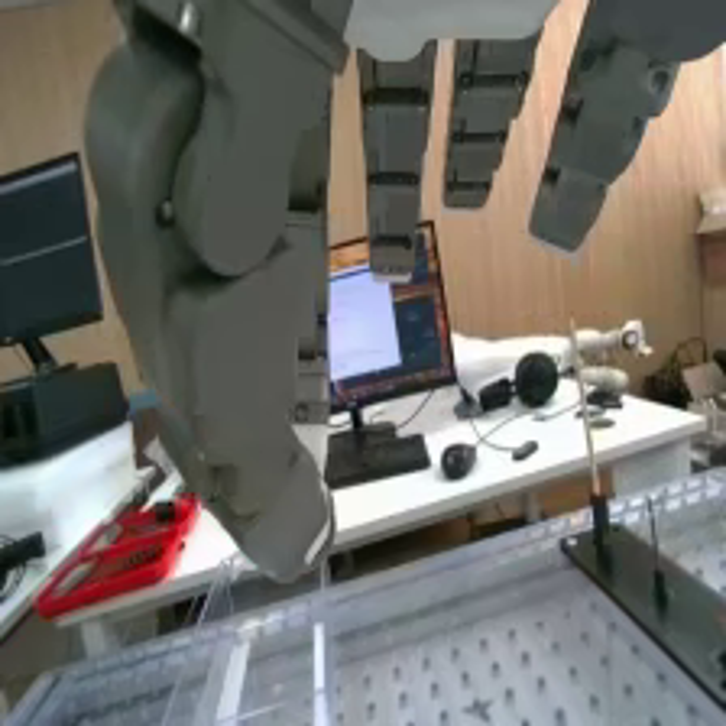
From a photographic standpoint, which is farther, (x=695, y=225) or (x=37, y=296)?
(x=695, y=225)

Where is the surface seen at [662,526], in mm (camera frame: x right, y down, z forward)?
(300, 127, 448)

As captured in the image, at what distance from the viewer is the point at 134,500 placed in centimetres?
124.4

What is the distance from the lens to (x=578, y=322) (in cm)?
283.1

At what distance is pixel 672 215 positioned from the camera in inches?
114.95

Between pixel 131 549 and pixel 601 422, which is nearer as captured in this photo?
pixel 131 549

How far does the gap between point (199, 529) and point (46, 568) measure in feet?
0.968

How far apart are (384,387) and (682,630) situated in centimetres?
82.0

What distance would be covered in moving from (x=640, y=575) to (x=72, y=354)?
2932 millimetres

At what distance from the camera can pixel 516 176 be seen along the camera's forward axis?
2.689 meters

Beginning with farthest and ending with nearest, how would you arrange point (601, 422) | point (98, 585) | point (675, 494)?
point (601, 422)
point (98, 585)
point (675, 494)

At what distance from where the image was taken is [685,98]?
2893 millimetres

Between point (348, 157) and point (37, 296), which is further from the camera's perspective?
point (348, 157)

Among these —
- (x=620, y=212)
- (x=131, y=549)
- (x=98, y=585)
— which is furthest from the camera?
(x=620, y=212)

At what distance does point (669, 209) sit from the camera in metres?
2.915

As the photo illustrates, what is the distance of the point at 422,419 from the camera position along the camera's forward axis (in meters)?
1.210

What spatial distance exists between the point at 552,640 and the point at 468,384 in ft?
2.855

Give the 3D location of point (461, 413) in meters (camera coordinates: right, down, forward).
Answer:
(0.249, 0.103, 1.175)

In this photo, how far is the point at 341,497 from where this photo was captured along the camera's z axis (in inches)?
34.55

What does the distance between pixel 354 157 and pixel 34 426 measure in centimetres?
220.8

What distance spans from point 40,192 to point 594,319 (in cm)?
289.0

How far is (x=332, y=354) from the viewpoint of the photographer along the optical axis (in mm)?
1119

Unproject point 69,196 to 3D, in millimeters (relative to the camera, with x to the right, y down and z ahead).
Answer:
(-729, -305, 1076)
